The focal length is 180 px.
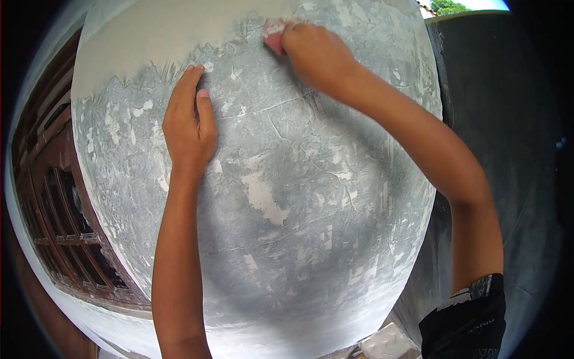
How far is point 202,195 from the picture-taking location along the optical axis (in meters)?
0.288

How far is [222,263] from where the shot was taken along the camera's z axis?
340 mm

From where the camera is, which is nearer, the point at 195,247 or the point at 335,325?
the point at 195,247

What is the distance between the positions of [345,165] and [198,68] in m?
0.293

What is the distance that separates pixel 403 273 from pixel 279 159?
0.621 meters

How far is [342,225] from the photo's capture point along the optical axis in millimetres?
369

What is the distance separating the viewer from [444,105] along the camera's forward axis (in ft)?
1.064

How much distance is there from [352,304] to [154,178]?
0.668 m

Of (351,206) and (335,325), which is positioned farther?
(335,325)

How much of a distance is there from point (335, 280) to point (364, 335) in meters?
0.743

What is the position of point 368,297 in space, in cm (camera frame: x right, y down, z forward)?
(28.7, 40.2, 51.1)

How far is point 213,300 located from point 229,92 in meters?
0.464

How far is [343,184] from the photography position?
338mm

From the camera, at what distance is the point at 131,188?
25.0cm

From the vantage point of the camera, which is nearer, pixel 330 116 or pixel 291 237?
pixel 330 116

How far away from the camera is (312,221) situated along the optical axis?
35.0cm

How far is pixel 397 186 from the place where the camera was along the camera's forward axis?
0.371 m

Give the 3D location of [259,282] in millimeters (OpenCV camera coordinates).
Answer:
(-63, 225, 376)

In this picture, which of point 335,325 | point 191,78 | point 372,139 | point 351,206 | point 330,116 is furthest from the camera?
point 335,325

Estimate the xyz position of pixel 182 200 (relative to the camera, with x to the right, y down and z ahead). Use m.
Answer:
(-0.135, 0.022, 0.209)

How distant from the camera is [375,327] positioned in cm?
70.7

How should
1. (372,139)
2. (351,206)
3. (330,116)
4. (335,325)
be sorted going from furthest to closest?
(335,325), (351,206), (372,139), (330,116)

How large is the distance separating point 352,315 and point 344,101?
72.3cm
